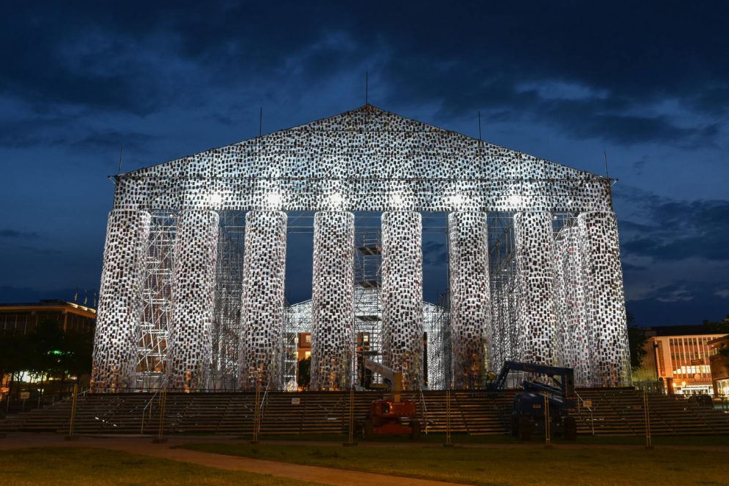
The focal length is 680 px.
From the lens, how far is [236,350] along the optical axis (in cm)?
2997

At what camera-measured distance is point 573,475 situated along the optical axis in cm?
857

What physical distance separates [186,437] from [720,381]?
4549cm

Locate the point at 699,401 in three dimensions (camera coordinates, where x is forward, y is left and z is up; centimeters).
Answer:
(2167, -1070, -506)

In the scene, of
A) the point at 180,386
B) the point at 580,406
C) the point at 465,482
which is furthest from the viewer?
the point at 180,386

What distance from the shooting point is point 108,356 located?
74.2ft

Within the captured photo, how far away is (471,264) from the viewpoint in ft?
78.0

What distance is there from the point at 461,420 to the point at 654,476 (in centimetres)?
979

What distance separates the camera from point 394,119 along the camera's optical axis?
985 inches

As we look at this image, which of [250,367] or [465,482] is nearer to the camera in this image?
[465,482]

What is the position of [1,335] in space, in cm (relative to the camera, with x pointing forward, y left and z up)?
(3180, 1697, -432)

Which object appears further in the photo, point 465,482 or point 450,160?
point 450,160

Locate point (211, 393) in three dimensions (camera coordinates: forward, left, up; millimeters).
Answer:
(20596, 4632, -4564)

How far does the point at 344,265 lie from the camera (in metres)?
23.7

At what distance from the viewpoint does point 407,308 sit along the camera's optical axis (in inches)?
922

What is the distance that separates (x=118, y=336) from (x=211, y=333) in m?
3.10

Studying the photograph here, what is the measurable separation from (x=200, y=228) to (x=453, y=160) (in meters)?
9.38

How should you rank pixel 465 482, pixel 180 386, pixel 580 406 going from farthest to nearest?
pixel 180 386 > pixel 580 406 > pixel 465 482

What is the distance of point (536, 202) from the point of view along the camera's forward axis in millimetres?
24296

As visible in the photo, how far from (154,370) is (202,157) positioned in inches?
328

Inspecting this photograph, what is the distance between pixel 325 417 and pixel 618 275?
11587 millimetres

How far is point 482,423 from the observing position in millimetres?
17925
